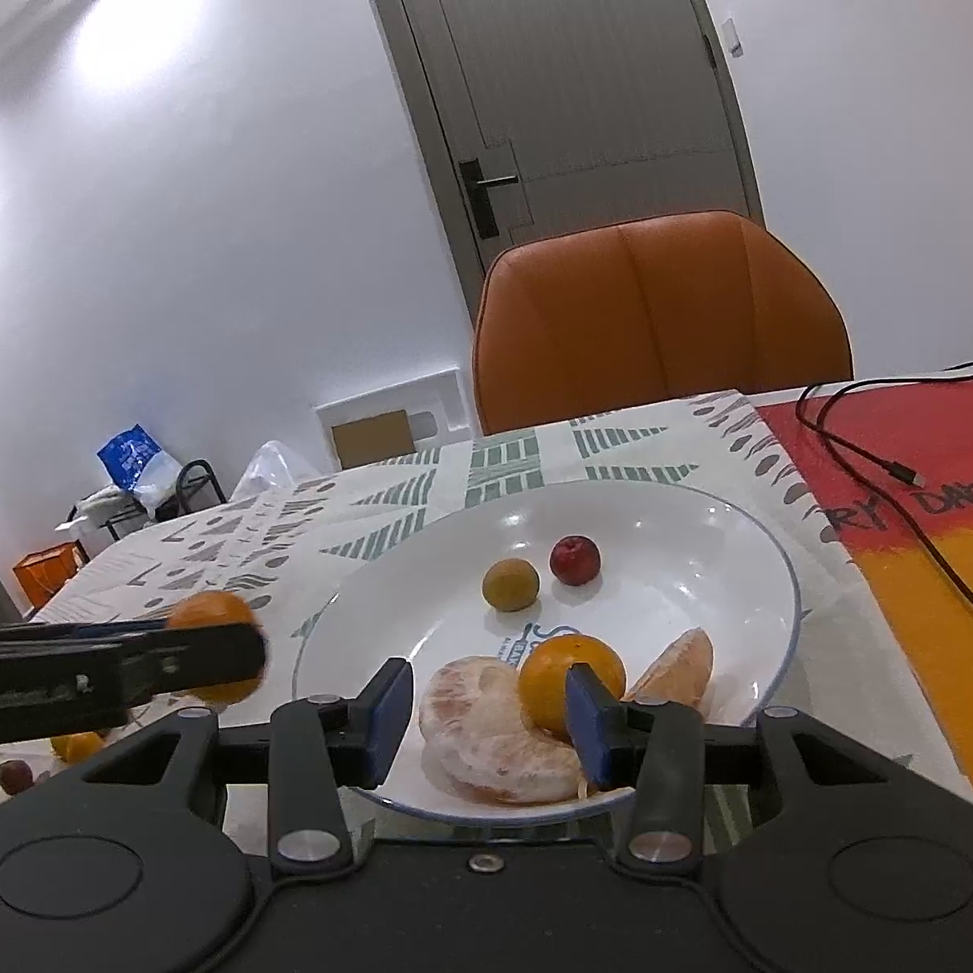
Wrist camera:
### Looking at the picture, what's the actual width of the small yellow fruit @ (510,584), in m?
0.028 metres.

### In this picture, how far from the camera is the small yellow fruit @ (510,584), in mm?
289 millimetres.

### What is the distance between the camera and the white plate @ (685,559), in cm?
27.1 centimetres.

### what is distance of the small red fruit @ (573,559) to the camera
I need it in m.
0.293 metres.

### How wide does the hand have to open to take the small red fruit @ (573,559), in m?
0.025 metres.

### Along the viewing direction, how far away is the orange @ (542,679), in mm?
211 millimetres.

